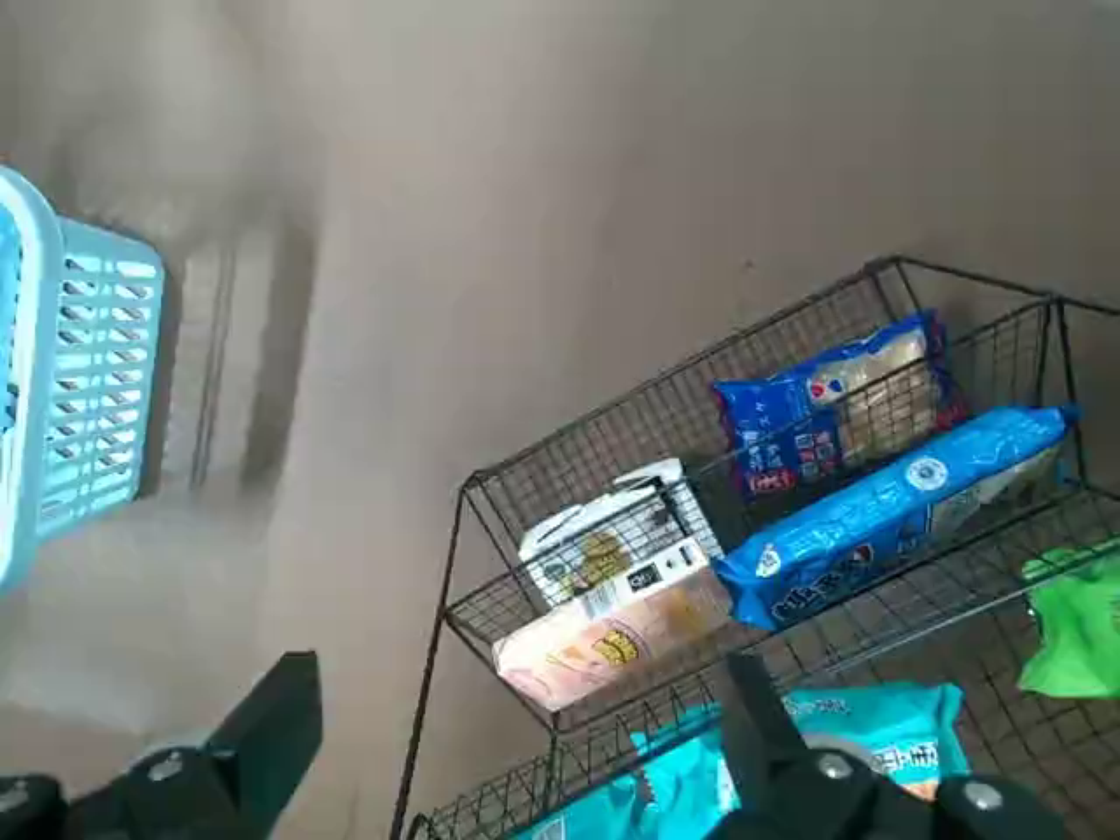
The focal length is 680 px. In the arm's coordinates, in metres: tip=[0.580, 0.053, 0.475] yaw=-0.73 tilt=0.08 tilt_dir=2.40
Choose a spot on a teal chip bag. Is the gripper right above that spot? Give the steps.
Teal chip bag: pixel (896, 725)
Going straight down, the gripper lands at: (595, 424)
Gap right in the image ≈ 0.121 m
Gap up in the image ≈ -0.063 m
Image right, in the arm's axes = (cos(yaw), sin(yaw)) = (cos(-0.73), sin(-0.73)) = (0.745, -0.667)
Image up, in the arm's axes = (-sin(yaw), cos(yaw)) = (0.667, 0.745)
Move = gap right × image right + gap up × image up = 0.121 × (0.745, -0.667) + (-0.063) × (0.667, 0.745) = (0.048, -0.128) m
New position = tip + move = (0.580, 0.053) + (0.048, -0.128) = (0.628, -0.075) m
Length of the move = √(0.048² + (-0.128)²) = 0.137 m
Lined up (within 0.02 m)? 0.137 ≥ 0.02, so no
